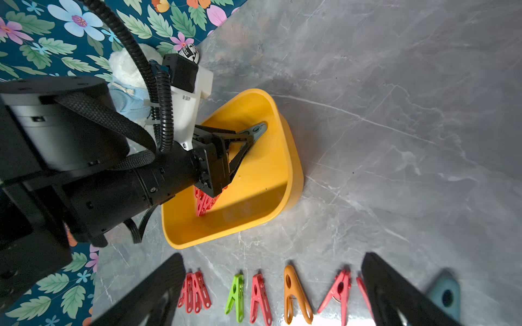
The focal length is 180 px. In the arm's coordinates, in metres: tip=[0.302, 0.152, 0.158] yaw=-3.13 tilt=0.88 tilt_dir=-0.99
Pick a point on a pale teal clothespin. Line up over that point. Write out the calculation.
Pale teal clothespin: pixel (255, 131)
Where the gripper would land: (338, 232)
Error right in the image ≈ -0.111 m
Error up in the image ≈ 0.138 m
Image right, in the arm's axes = (cos(yaw), sin(yaw)) = (cos(-3.13), sin(-3.13)) = (-1.000, -0.012)
Image up, in the arm's axes = (-sin(yaw), cos(yaw)) = (0.012, -1.000)
Move = error right × image right + error up × image up = -0.111 × (-1.000, -0.012) + 0.138 × (0.012, -1.000) = (0.113, -0.137) m
Goal = tip + move = (0.302, 0.152) + (0.113, -0.137) = (0.415, 0.015) m
Length of the move = √(0.113² + (-0.137)²) = 0.178 m
Lined up before moving (within 0.02 m)? 0.178 ≥ 0.02, so no
